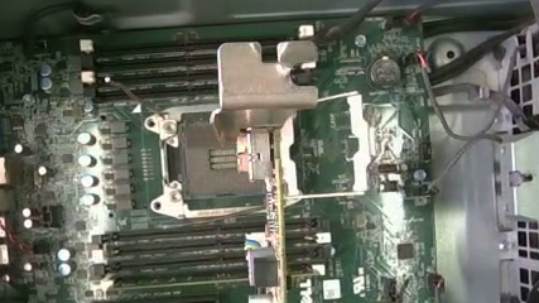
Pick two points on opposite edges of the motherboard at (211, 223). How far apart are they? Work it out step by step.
True size ≈ 28.6 cm
Endpoints: (13, 232), (432, 214)
Apparent size = sqrt((432 - 13)^2 + (232 - 214)^2) = 419 px
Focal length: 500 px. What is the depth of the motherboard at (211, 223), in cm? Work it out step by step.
Distance = focal length * true size / apparent size = 500 * 28.6 / 419 = 34.1 cm
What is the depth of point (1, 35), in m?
0.323
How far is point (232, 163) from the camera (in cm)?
33.7
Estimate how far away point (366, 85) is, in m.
0.339
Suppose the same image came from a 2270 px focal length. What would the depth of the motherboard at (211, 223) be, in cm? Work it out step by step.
Distance = focal length * true size / apparent size = 2270 * 28.6 / 419 = 154.9 cm
